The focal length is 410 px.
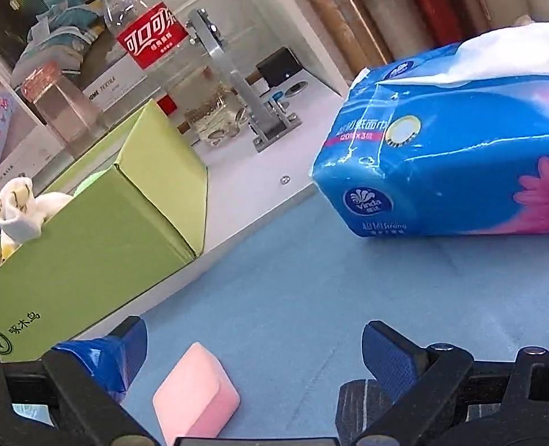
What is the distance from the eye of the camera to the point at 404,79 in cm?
18.9

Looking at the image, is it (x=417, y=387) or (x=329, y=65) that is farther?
(x=329, y=65)

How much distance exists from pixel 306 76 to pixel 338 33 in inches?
4.01

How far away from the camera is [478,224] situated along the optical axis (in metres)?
0.171

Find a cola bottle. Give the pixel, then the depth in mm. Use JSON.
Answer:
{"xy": [139, 24], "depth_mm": 345}

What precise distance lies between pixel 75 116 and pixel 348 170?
1.093 feet

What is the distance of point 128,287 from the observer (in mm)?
292

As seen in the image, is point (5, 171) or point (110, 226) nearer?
point (110, 226)

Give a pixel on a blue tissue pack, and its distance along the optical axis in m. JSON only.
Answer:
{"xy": [469, 148], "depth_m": 0.149}

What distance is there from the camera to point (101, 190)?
0.810 feet

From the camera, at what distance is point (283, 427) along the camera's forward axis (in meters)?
0.172

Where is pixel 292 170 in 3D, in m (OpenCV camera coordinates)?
(0.013, -0.039, 0.306)

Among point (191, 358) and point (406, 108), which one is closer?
point (406, 108)

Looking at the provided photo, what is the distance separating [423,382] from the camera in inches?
2.97

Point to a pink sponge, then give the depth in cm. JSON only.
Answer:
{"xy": [195, 397], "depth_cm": 19.0}

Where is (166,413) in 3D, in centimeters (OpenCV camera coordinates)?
(-5.5, 9.8, 19.4)

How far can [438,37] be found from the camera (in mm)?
502

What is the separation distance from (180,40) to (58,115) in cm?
15.4

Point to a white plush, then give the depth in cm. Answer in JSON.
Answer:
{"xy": [23, 215], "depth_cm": 23.3}

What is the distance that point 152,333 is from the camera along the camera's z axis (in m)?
0.278
